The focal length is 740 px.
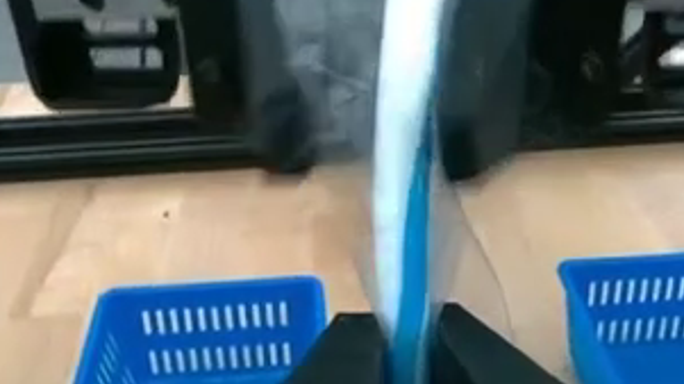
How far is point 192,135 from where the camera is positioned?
0.584 m

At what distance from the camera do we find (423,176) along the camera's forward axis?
9.5 centimetres

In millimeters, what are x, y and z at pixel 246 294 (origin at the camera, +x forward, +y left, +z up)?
(375, 49, -52)

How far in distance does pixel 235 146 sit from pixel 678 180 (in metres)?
0.333

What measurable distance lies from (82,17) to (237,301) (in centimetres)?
22.1

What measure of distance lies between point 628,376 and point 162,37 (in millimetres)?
311

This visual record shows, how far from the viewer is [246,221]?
515 millimetres

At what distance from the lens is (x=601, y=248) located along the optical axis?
1.572 ft

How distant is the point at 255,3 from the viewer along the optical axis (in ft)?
0.407

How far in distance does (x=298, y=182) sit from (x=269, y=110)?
44.4 cm

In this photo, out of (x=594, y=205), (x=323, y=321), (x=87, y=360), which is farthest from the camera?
(x=594, y=205)

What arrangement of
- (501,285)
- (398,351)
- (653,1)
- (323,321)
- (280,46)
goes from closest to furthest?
(398,351), (280,46), (653,1), (323,321), (501,285)

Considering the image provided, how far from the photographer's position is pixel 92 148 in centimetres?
57.1

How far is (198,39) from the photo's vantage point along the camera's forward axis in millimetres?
162

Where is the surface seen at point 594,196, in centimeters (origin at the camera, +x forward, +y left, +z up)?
(52.9, -18.1, -0.3)

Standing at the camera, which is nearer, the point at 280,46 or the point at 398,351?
the point at 398,351

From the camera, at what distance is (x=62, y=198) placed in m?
0.541

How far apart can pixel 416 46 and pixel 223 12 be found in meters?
0.073

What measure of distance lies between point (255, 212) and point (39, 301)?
15.3 centimetres

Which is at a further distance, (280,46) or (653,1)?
(653,1)

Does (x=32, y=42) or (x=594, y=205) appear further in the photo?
(x=594, y=205)

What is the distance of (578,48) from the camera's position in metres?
0.154

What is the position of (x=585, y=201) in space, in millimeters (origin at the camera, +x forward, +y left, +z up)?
(527, -174, -7)
